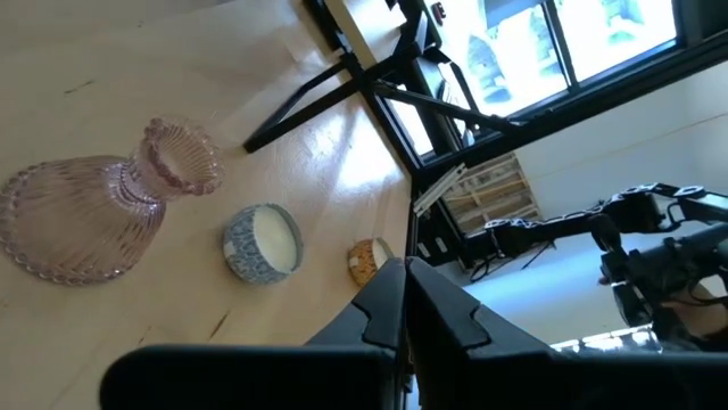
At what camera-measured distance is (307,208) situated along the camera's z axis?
39.6 centimetres

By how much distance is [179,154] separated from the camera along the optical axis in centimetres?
16.2

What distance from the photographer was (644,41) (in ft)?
8.61

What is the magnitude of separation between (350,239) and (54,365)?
31.6 cm

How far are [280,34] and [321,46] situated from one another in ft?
0.44

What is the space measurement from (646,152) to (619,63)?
0.79 m

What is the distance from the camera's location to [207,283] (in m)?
0.25

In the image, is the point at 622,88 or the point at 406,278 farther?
the point at 622,88

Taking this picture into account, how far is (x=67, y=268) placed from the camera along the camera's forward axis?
7.05 inches

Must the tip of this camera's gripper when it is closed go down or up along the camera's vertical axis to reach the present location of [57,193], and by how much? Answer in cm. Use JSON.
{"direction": "up", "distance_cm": 2.6}

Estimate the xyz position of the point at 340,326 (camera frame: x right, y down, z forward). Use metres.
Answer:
(-0.005, 0.021, 0.065)

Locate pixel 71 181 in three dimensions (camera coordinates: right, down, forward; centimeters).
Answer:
(-14.2, -1.3, 17.4)

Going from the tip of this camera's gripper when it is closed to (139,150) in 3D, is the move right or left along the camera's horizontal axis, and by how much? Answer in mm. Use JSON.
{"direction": "left", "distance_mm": 108}

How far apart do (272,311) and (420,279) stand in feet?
0.78

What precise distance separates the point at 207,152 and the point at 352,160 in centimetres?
38.4

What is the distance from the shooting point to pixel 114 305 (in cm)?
19.7

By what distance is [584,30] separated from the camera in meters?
2.67

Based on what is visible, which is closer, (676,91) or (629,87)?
(629,87)

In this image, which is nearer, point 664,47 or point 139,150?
point 139,150

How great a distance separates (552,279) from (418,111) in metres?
2.44

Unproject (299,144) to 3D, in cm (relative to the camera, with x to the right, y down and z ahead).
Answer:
(-7.9, -7.6, 43.2)

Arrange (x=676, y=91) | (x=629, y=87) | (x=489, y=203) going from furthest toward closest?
(x=489, y=203) → (x=676, y=91) → (x=629, y=87)

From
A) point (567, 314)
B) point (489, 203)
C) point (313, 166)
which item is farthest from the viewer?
point (489, 203)

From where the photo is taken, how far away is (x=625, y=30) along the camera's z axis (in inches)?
102.82

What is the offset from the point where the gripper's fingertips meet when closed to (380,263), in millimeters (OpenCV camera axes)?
(5, 44, 315)

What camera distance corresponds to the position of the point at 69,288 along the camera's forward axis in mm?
183

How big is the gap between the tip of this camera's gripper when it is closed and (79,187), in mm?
163
